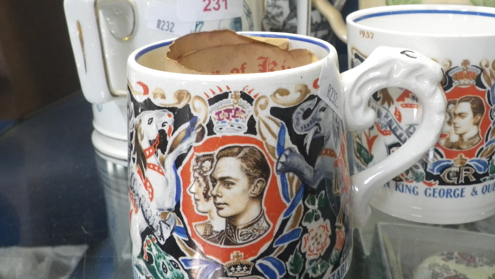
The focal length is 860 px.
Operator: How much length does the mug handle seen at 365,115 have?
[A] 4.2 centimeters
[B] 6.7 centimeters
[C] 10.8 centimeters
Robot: B
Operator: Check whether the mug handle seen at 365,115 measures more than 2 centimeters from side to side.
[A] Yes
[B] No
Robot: A
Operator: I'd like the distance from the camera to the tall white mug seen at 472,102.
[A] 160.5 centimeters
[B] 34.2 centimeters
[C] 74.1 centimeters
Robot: B
